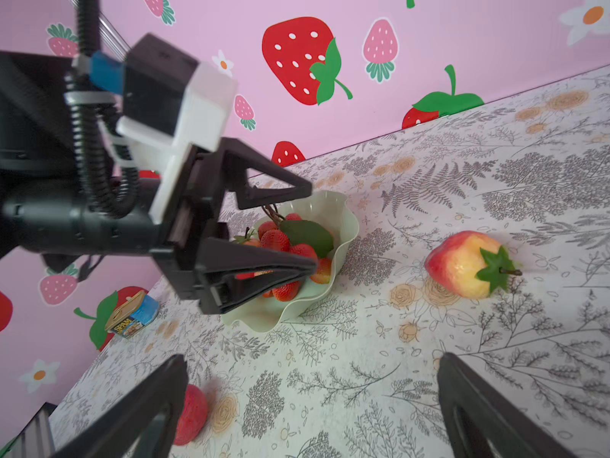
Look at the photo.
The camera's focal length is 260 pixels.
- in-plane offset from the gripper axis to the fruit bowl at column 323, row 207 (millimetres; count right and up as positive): (22, -81)
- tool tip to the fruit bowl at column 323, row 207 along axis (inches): 12.7
